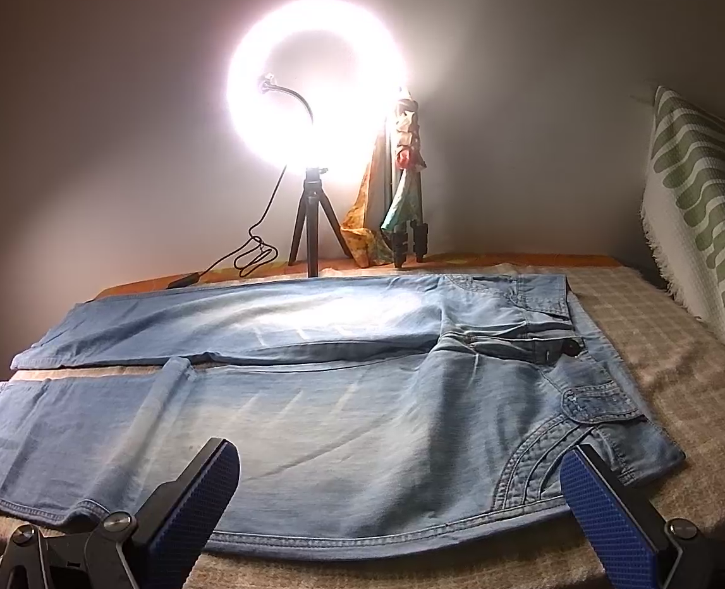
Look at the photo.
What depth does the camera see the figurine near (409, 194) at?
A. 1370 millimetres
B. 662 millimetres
B
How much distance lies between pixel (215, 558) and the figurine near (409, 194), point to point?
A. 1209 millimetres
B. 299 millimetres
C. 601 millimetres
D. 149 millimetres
C
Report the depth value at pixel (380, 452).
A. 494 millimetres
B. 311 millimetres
B
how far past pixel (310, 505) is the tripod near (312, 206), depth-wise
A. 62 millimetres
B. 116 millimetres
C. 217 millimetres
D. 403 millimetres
D
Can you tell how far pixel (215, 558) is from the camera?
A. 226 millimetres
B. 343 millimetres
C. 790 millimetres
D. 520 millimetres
A
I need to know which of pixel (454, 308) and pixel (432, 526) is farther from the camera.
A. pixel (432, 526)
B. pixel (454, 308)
B
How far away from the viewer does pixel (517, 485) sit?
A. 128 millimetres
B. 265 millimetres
B
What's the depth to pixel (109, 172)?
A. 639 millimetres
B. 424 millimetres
A
